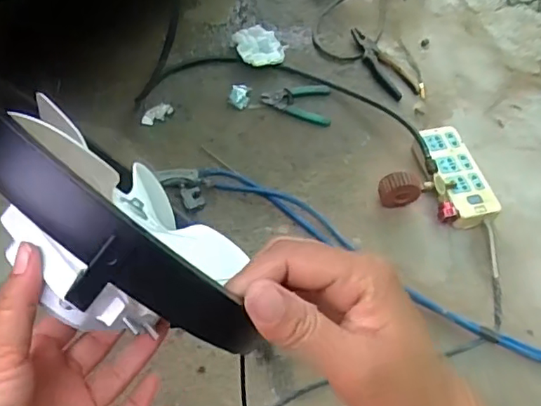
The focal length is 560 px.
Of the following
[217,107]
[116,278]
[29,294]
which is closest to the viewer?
[116,278]

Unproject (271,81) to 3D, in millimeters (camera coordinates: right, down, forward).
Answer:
(1, -222, 1024)

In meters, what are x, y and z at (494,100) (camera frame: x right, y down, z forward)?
(0.415, -0.191, 1.063)

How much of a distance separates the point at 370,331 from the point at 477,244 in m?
0.688

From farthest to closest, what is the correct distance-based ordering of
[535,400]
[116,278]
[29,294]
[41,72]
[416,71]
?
[416,71], [41,72], [535,400], [29,294], [116,278]

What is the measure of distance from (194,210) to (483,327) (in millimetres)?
445

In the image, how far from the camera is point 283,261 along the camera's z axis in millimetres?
257

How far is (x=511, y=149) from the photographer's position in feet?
3.246

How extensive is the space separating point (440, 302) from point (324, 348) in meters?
0.638

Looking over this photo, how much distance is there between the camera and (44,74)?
0.838m

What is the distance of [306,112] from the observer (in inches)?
39.27

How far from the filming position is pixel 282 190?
900mm

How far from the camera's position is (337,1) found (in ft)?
3.935

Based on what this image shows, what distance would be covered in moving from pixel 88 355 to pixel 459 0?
1135mm

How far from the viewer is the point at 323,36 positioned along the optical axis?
1116 mm

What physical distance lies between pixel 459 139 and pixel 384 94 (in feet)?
0.535

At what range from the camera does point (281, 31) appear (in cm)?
111.7

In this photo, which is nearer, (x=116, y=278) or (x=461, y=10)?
(x=116, y=278)

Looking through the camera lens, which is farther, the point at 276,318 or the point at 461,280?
the point at 461,280

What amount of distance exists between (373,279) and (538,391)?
0.627 m

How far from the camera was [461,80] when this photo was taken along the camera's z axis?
1061mm

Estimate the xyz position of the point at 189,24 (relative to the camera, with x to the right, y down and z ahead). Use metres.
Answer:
(-0.159, -0.347, 1.088)

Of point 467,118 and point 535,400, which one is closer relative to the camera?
point 535,400
